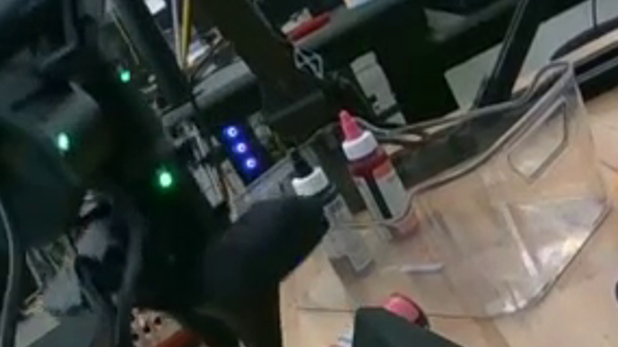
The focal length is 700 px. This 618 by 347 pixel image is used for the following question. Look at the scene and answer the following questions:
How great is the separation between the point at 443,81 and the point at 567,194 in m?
0.704

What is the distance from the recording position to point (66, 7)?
339 millimetres

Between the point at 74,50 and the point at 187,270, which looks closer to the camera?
the point at 74,50

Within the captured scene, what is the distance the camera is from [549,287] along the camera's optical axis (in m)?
0.480

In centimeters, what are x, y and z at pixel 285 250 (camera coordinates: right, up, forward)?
(-1.3, -3.8, 34.8)

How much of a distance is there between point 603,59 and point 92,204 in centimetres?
61.9

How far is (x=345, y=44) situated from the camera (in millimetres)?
1180

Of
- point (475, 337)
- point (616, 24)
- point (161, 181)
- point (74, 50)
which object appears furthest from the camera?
point (616, 24)

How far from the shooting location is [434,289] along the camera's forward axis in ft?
1.585

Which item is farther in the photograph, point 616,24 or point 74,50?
point 616,24

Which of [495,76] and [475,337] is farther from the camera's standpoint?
[495,76]

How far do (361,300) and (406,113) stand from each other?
0.721m

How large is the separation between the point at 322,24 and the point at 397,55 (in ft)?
0.465

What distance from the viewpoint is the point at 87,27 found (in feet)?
1.108

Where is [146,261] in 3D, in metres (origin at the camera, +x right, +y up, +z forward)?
(-0.089, -0.048, 0.376)

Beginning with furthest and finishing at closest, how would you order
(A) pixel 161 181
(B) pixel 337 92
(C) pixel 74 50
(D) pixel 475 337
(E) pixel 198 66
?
(E) pixel 198 66 > (B) pixel 337 92 > (D) pixel 475 337 > (A) pixel 161 181 > (C) pixel 74 50

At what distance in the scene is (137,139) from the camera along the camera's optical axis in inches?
14.45

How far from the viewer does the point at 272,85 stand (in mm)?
696

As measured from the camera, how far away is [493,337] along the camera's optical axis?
0.453 metres

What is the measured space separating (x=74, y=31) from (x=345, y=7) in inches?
38.47

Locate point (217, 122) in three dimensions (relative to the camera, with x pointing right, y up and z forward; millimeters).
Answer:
(-163, 90, 1240)

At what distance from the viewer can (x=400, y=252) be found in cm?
47.9

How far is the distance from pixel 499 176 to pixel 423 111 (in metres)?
0.773
